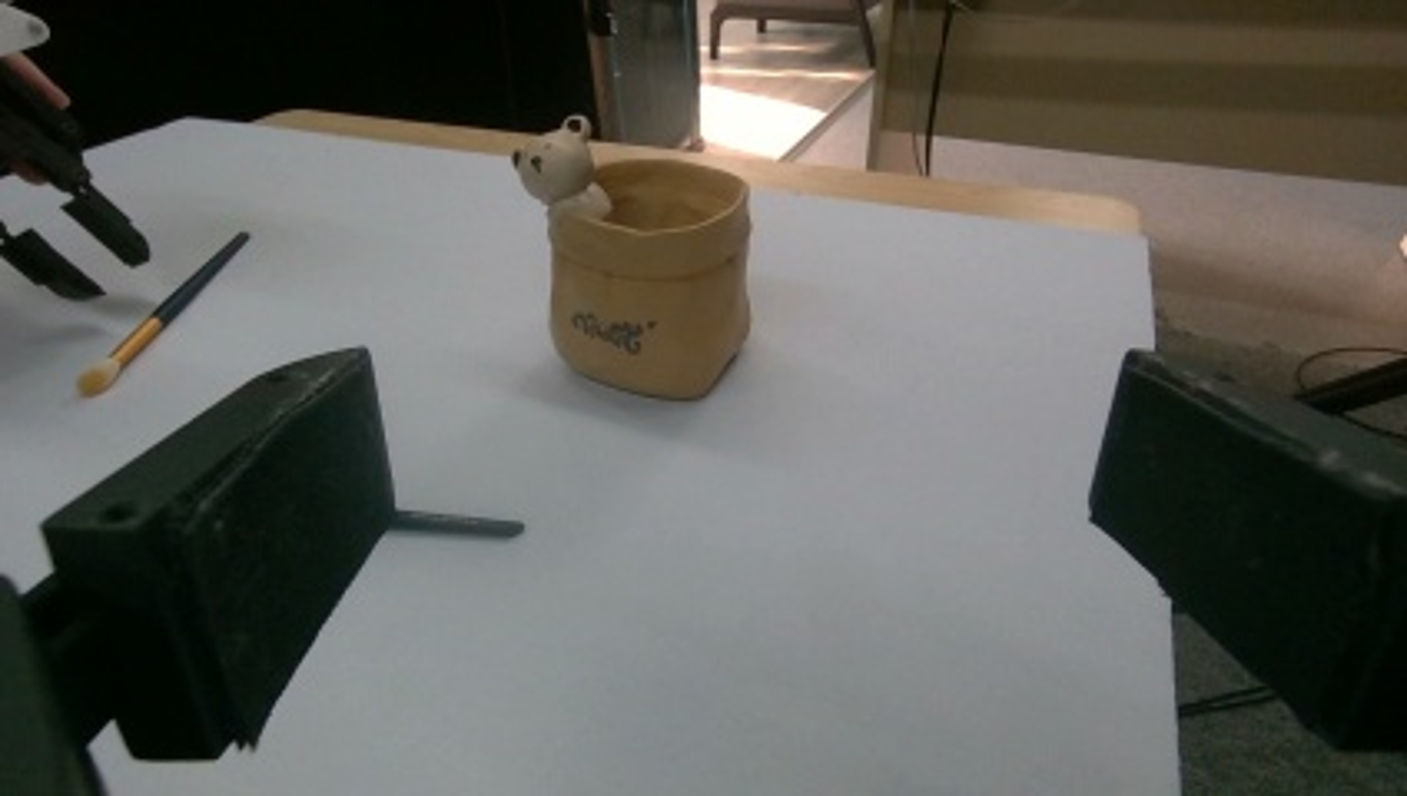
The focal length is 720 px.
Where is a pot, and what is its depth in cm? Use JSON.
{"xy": [652, 283], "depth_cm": 26.5}
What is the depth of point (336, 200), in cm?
49.6
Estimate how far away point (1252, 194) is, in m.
2.026
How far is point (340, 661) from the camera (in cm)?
21.2
